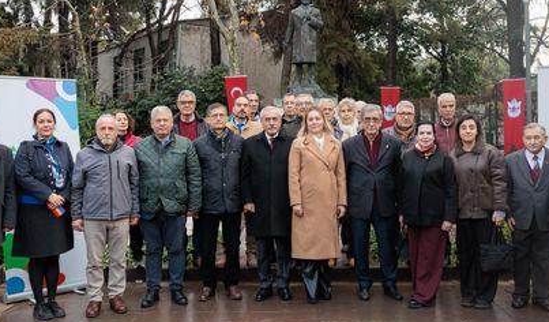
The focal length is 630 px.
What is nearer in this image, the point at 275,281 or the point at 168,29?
the point at 275,281

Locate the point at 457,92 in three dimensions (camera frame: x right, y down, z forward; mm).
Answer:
(7734, -2914, 26202)

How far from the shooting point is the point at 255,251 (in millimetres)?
7513

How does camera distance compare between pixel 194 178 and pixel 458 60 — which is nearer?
pixel 194 178

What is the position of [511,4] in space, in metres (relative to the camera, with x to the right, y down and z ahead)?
(9.18, -6.04, 23.84)

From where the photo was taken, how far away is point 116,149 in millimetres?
5958

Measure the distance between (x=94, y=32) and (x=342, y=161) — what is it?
1489 centimetres

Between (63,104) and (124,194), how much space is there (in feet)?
5.46

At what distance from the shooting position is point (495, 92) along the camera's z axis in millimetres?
13226

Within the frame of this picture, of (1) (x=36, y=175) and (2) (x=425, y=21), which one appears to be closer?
(1) (x=36, y=175)

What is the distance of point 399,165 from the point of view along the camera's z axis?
240 inches

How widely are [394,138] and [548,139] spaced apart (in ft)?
5.32

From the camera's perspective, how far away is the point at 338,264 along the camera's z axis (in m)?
7.21

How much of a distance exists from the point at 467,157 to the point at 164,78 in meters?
12.0

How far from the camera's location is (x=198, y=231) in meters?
6.63

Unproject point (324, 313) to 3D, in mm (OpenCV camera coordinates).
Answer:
(468, 1403, 5788)

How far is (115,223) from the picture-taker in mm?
5907

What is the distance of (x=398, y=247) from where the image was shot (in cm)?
712

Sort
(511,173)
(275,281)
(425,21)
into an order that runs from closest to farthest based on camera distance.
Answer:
(511,173), (275,281), (425,21)

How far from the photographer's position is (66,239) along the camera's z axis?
594cm

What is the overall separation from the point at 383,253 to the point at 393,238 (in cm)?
18

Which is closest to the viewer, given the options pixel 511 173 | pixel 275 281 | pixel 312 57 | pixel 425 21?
pixel 511 173

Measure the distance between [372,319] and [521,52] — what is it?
67.5ft
